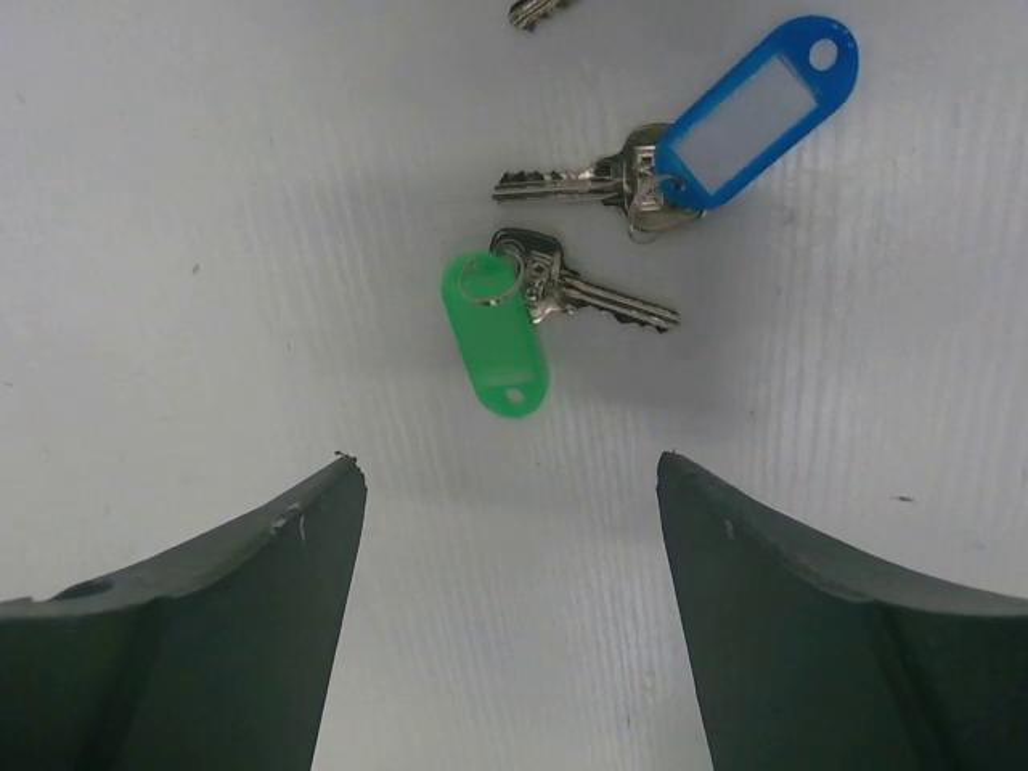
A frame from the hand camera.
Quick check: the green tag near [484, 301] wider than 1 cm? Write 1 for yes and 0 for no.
1
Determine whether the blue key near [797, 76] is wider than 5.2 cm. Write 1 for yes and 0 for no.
0
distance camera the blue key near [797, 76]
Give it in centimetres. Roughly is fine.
14 cm
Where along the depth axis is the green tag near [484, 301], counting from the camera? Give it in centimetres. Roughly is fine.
17 cm
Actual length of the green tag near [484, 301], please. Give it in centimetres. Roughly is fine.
5 cm
